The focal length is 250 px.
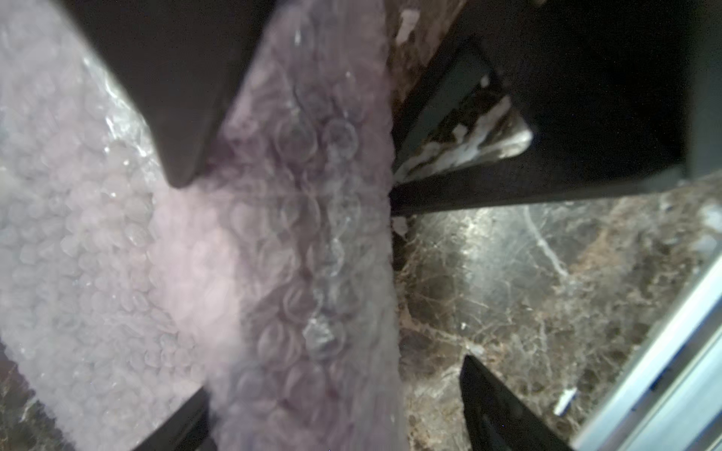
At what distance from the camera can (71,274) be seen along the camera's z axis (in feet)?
0.440

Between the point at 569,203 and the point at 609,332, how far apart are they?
0.057 metres

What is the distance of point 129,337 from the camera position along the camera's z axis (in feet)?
0.456

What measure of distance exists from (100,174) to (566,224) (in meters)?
0.202

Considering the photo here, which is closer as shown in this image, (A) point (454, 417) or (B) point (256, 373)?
(B) point (256, 373)

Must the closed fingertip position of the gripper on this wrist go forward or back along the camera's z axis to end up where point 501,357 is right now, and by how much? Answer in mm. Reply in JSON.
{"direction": "forward", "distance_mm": 19}

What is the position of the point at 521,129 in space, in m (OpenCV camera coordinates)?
(0.062, -0.033, 0.093)

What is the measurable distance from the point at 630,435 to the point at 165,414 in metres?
0.241

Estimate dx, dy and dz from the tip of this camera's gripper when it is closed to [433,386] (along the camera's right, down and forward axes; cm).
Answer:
(3.9, 2.3, 2.7)

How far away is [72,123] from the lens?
114 mm

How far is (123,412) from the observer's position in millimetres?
154

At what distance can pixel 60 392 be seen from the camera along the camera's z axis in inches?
6.22

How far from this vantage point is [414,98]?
8.8 cm

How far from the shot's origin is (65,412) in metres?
0.162

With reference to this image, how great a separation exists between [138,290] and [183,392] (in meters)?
0.061

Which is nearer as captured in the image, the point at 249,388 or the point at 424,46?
the point at 249,388

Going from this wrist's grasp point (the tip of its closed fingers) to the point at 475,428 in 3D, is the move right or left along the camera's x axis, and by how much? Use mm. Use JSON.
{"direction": "right", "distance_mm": 42}

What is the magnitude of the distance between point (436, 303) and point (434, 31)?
10.0 cm

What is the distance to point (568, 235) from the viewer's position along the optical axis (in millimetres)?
99

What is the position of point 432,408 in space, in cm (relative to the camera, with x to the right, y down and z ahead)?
(3.9, 8.5, 12.5)

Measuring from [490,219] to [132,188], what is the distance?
15.7 cm

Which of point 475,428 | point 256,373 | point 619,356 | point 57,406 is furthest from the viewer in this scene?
point 57,406

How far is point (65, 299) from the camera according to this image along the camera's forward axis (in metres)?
0.139

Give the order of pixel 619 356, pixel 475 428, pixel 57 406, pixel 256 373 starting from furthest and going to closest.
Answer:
1. pixel 57 406
2. pixel 619 356
3. pixel 475 428
4. pixel 256 373

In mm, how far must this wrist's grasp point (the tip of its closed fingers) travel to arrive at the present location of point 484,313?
61

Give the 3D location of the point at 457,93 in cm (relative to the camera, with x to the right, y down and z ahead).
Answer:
(3.5, -4.1, 8.4)
